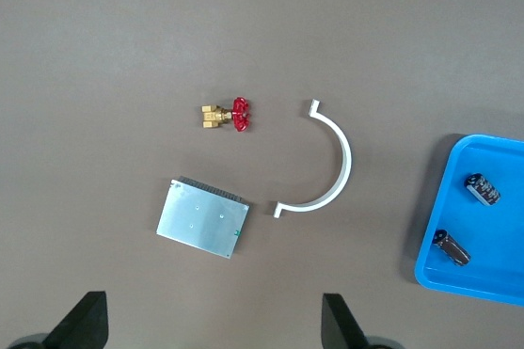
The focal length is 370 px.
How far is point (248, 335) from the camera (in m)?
0.676
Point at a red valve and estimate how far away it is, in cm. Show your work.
Location: (241, 115)
Endpoints: (239, 97), (242, 130)
Apparent size = sqrt((242 - 239)^2 + (130 - 97)^2) = 33 px
Physical size: about 5.1 cm
Distance = focal length * physical size / apparent size = 370 * 5.1 / 33 = 57.2 cm
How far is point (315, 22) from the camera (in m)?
0.552
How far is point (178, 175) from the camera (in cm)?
61.7
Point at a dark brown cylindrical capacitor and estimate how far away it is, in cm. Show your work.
Location: (444, 241)
Endpoints: (435, 232), (467, 264)
Apparent size = sqrt((467 - 435)^2 + (264 - 232)^2) = 45 px
Physical size: about 7.0 cm
Distance = focal length * physical size / apparent size = 370 * 7.0 / 45 = 57.6 cm
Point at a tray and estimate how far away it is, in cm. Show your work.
Location: (496, 232)
Endpoints: (473, 296), (503, 138)
Apparent size = sqrt((503 - 473)^2 + (296 - 138)^2) = 161 px
Physical size: about 26.5 cm
Distance = focal length * physical size / apparent size = 370 * 26.5 / 161 = 60.9 cm
